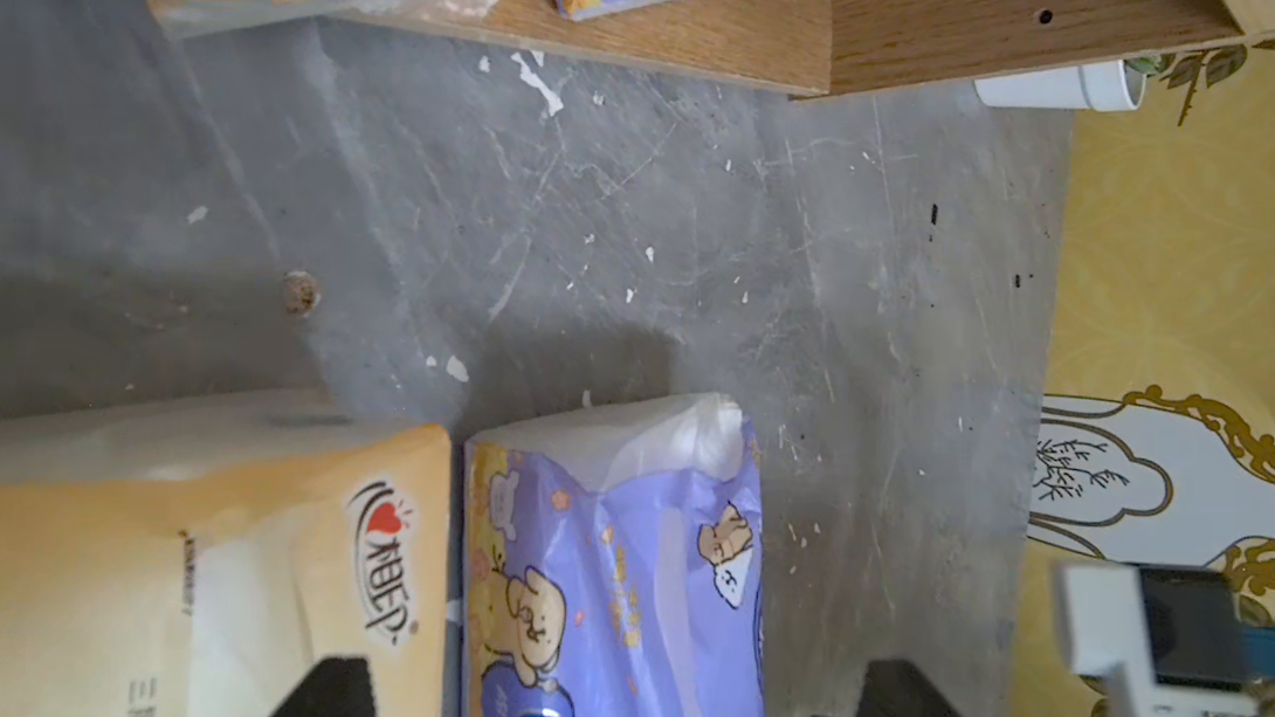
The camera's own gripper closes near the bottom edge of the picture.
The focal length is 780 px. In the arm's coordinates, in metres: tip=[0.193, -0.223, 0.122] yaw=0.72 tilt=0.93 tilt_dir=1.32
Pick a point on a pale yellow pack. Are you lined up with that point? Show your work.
Pale yellow pack: at (46, 605)
Going straight down, the gripper lands at: (334, 567)
Gap right in the image ~ -0.041 m
Gap up in the image ~ 0.006 m (measured in the arm's xy plane; from this camera angle, the point appears below the landing spot)
Image right, in the arm's axes = (cos(yaw), sin(yaw)) = (cos(0.72), sin(0.72)) = (0.752, 0.659)
Image up, in the arm's axes = (-sin(yaw), cos(yaw)) = (-0.659, 0.752)
Move = gap right * image right + gap up * image up = -0.041 * (0.752, 0.659) + 0.006 * (-0.659, 0.752) = (-0.035, -0.023) m
Target = tip + move = (0.193, -0.223) + (-0.035, -0.023) = (0.158, -0.246) m
Length of the move = sqrt((-0.035)**2 + (-0.023)**2) = 0.042 m
Lined up (within 0.02 m)? 0.042 >= 0.02, so no
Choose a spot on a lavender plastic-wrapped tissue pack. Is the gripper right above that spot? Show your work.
Lavender plastic-wrapped tissue pack: at (608, 497)
Going straight down, the gripper lands at: (334, 567)
Gap right in the image ~ 0.078 m
Gap up in the image ~ -0.006 m (measured in the arm's xy plane; from this camera angle, the point appears above the landing spot)
Image right, in the arm's axes = (cos(yaw), sin(yaw)) = (cos(0.72), sin(0.72)) = (0.752, 0.659)
Image up, in the arm's axes = (-sin(yaw), cos(yaw)) = (-0.659, 0.752)
Move = gap right * image right + gap up * image up = 0.078 * (0.752, 0.659) + (-0.006) * (-0.659, 0.752) = (0.063, 0.047) m
Target = tip + move = (0.193, -0.223) + (0.063, 0.047) = (0.256, -0.176) m
Length of the move = sqrt(0.063**2 + 0.047**2) = 0.079 m
Lined up (within 0.02 m)? 0.079 >= 0.02, so no
